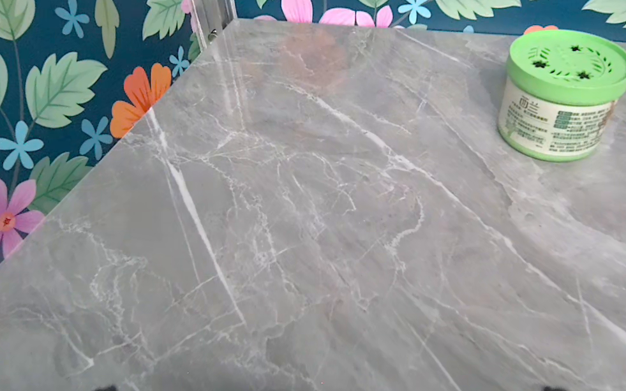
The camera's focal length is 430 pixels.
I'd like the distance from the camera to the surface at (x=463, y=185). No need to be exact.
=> around 26 cm
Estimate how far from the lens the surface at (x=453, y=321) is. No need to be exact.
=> around 20 cm
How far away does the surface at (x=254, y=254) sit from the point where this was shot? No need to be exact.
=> around 24 cm
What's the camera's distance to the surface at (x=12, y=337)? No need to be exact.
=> around 22 cm
